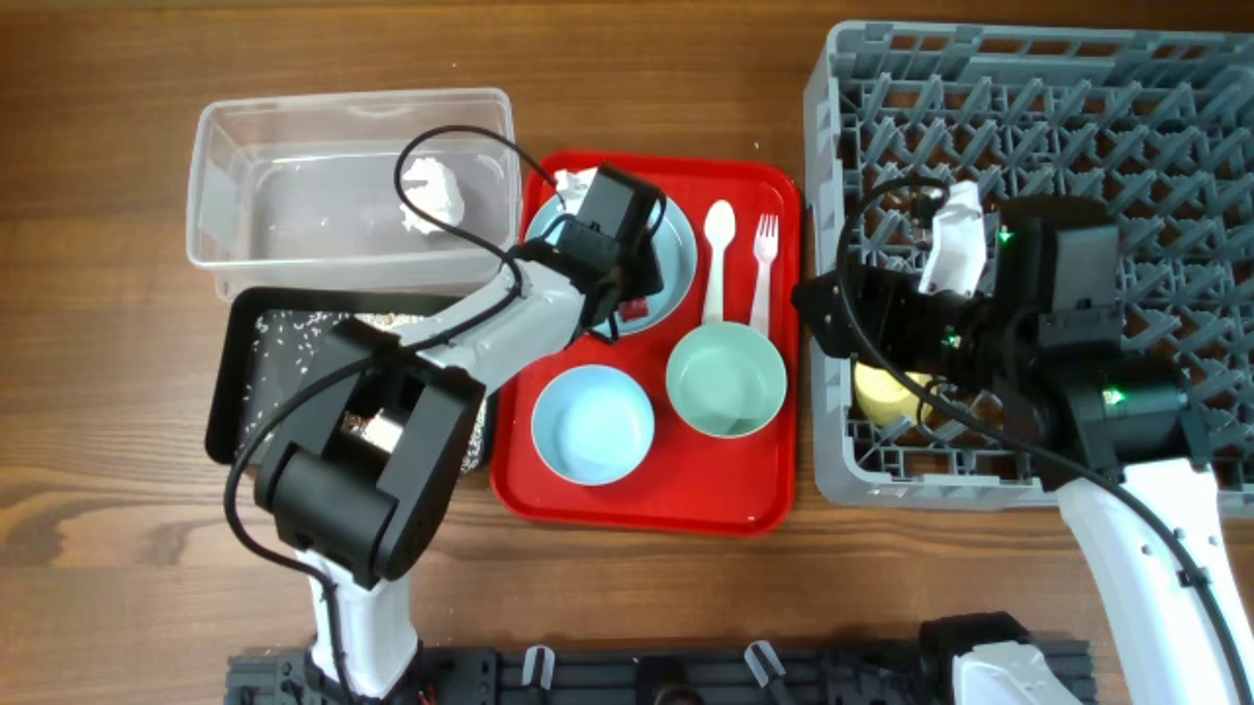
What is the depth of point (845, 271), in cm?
61.3
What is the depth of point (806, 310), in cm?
65.6
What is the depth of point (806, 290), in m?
0.659
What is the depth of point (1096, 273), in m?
0.493
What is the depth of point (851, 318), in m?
0.603
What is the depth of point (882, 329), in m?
0.592
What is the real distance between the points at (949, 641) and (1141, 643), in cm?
25.8
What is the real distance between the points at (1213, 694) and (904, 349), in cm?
26.7
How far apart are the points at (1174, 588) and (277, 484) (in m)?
0.462
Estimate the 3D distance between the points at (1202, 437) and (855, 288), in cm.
22.0
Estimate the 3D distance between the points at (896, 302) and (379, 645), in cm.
42.4
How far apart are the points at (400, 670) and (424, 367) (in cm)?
29.4
